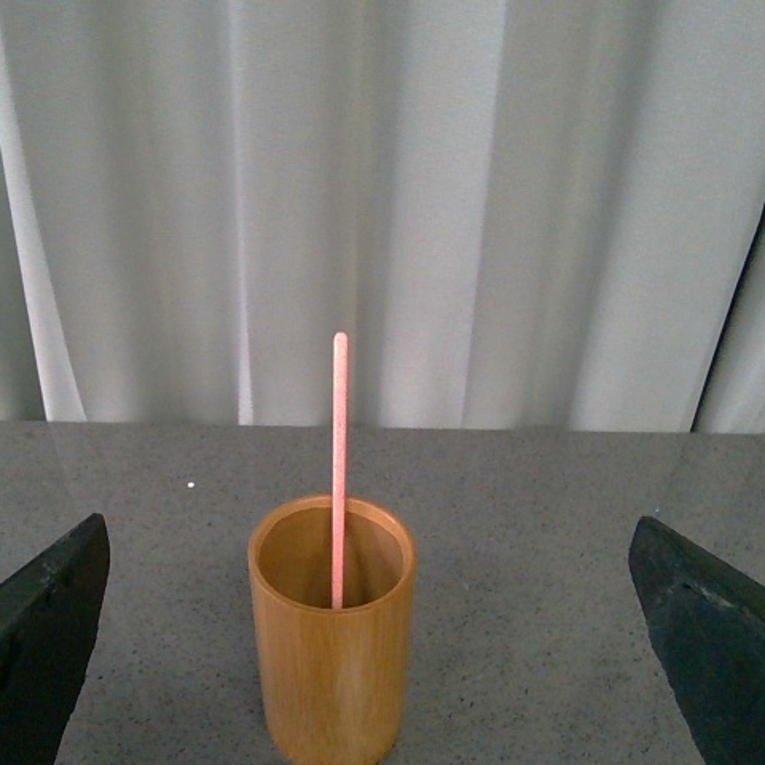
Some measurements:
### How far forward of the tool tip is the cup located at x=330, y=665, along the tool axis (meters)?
0.12

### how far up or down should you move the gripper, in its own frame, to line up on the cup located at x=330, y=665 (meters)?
down by 0.19

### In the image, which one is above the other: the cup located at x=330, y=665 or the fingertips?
the fingertips

